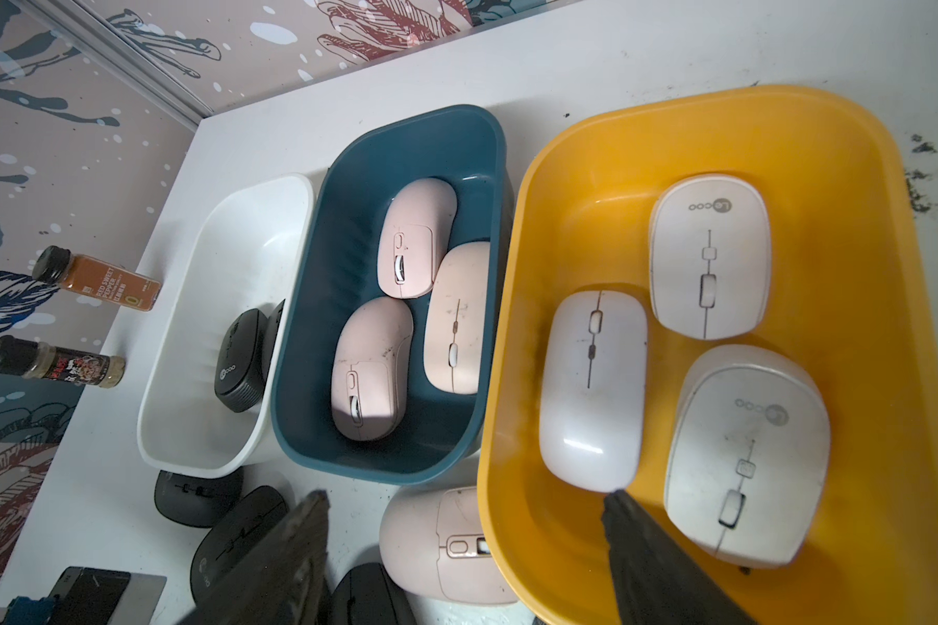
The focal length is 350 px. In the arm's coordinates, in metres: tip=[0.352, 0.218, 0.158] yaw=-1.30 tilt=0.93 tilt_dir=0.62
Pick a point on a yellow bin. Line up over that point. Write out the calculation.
Yellow bin: pixel (781, 124)
Spot straight below the gripper: (564, 485)
Gap right in the picture ~ 0.133 m
Gap up in the picture ~ 0.161 m
Picture right, in the arm's axes = (cos(yaw), sin(yaw)) = (cos(-1.30), sin(-1.30)) = (0.267, -0.964)
Picture up, in the arm's axes = (-sin(yaw), cos(yaw)) = (0.964, 0.267)
Move = gap right * picture right + gap up * picture up = 0.133 * (0.267, -0.964) + 0.161 * (0.964, 0.267) = (0.191, -0.085) m
New position = tip + move = (0.352, 0.218) + (0.191, -0.085) = (0.543, 0.133) m
Distance to move = sqrt(0.191**2 + (-0.085)**2) = 0.209 m
Already lined up (within 0.02 m)? 0.209 >= 0.02, so no
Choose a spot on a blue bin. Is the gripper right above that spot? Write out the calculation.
Blue bin: pixel (381, 162)
Spot straight below the gripper: (564, 485)
Gap right in the picture ~ -0.125 m
Gap up in the picture ~ 0.237 m
Picture right, in the arm's axes = (cos(yaw), sin(yaw)) = (cos(-1.30), sin(-1.30)) = (0.267, -0.964)
Picture up, in the arm's axes = (-sin(yaw), cos(yaw)) = (0.964, 0.267)
Move = gap right * picture right + gap up * picture up = -0.125 * (0.267, -0.964) + 0.237 * (0.964, 0.267) = (0.195, 0.184) m
New position = tip + move = (0.352, 0.218) + (0.195, 0.184) = (0.547, 0.402) m
Distance to move = sqrt(0.195**2 + 0.184**2) = 0.268 m
Lined up (within 0.02 m)? 0.268 >= 0.02, so no
